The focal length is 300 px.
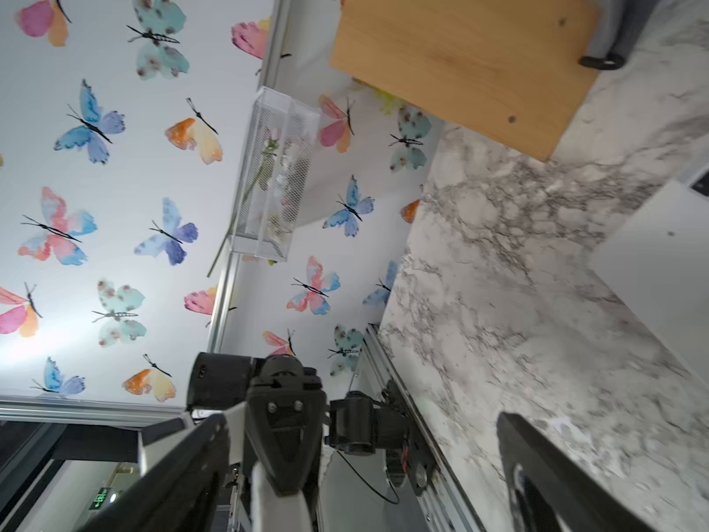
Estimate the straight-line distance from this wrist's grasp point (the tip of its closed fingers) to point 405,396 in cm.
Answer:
54.1

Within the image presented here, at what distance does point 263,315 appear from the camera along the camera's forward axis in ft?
2.54

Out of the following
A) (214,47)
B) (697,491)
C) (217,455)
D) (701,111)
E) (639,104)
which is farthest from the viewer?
(214,47)

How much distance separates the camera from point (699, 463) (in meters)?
0.22

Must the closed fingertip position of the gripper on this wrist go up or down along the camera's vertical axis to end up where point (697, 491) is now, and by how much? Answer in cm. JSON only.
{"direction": "down", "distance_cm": 10.4}

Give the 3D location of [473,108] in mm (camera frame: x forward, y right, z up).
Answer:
(361, 145, 178)

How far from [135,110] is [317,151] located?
0.37 meters

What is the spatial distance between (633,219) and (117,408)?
101.5 centimetres

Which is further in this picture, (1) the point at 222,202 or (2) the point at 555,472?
(1) the point at 222,202

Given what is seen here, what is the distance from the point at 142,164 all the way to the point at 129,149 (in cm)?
3.4

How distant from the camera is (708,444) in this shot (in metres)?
0.21

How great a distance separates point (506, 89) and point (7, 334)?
101.7cm

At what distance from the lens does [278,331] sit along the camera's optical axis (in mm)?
795

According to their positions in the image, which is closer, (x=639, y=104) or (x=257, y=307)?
(x=639, y=104)

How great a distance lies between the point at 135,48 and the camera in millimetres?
571

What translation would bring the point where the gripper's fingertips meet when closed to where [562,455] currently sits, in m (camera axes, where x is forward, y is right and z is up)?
(-0.020, 0.052, 0.005)

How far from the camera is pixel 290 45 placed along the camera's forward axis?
0.62m

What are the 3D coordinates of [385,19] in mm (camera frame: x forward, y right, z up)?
(319, 33, 247)

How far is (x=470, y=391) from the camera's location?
1.448ft

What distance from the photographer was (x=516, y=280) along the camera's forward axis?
40.2cm

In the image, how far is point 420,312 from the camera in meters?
0.60

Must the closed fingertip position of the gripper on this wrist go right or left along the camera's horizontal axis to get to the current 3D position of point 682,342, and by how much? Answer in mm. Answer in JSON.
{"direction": "right", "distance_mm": 258}

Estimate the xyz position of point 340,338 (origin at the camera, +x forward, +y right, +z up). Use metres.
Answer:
(0.843, -0.038, -0.190)

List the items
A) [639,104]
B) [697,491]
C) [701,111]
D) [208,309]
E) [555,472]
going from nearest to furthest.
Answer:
[555,472], [697,491], [701,111], [639,104], [208,309]

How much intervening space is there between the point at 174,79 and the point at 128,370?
0.62 meters

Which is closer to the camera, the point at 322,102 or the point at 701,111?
the point at 701,111

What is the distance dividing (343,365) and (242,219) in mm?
479
